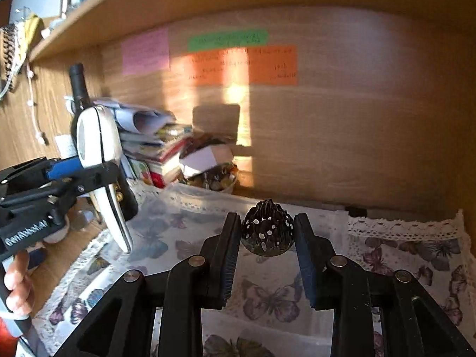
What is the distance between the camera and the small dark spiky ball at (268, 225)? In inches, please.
Maybe 4.3 in.
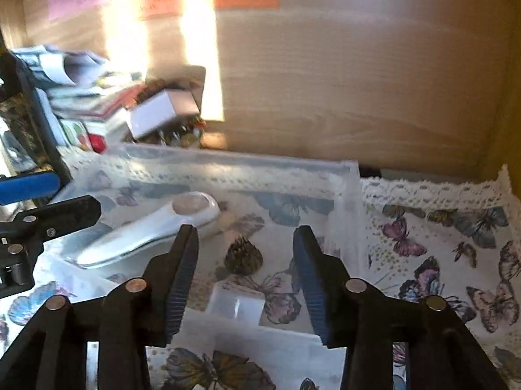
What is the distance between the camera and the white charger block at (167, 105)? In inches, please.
Maybe 12.1 in.
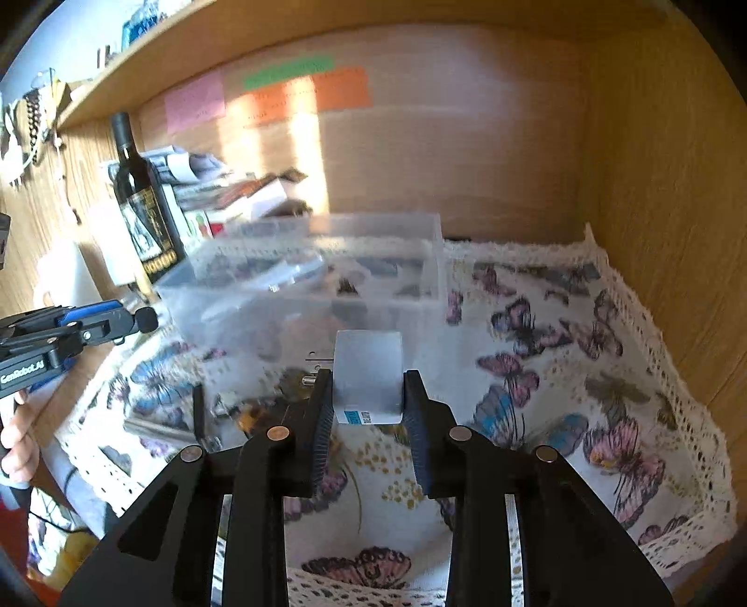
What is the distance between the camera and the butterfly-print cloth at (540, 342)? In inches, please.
Maybe 8.7 in.
